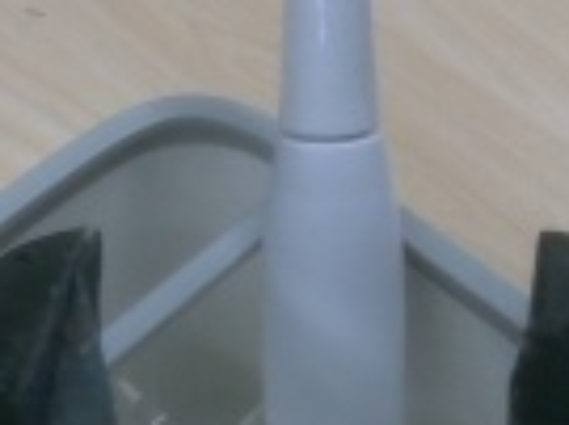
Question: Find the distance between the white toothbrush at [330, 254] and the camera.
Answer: It's about 12.8 centimetres away.

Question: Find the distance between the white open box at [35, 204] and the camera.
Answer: It's about 16.3 centimetres away.

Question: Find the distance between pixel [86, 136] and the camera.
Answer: It's about 17.0 centimetres away.

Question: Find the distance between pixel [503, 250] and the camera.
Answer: It's about 29.1 centimetres away.

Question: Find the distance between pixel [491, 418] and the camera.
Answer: It's about 17.4 centimetres away.

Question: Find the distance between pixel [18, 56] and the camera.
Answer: It's about 33.9 centimetres away.

